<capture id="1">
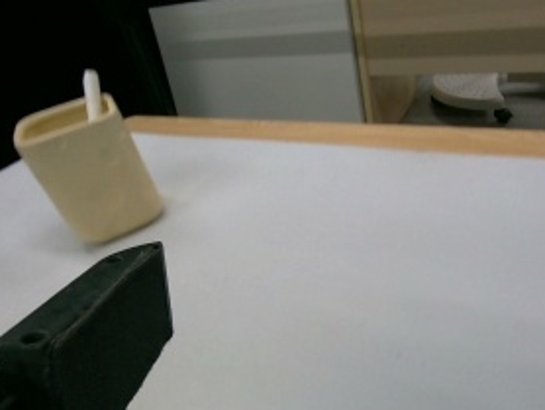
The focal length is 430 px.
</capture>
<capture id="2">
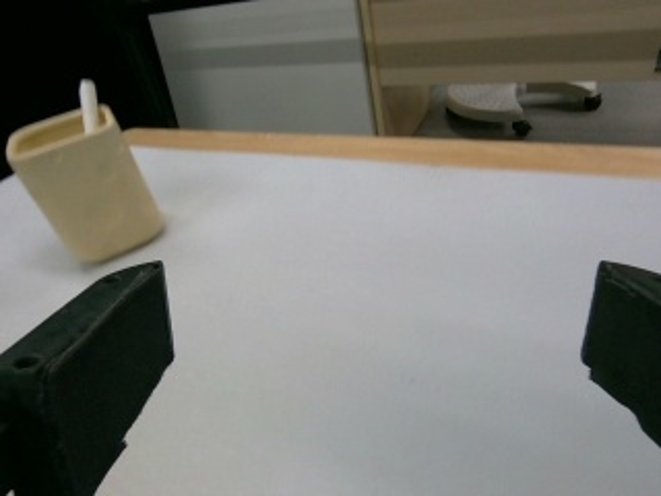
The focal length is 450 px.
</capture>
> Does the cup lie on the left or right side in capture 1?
left
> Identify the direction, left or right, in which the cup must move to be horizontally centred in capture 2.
right
